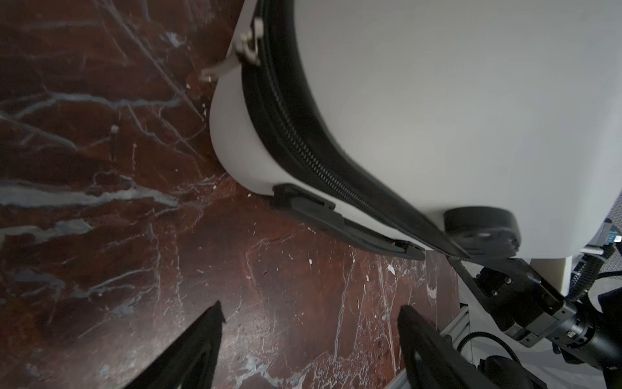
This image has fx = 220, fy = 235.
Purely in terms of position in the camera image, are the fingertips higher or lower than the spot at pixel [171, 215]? The fingertips are lower in the camera image.
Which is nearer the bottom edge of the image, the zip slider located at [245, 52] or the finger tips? The finger tips are closer to the bottom edge than the zip slider located at [245, 52].
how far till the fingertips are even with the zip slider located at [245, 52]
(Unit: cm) About 3.6 centimetres, forward only.
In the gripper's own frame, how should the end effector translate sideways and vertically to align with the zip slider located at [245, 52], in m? Move 0.024 metres left and 0.095 metres up.
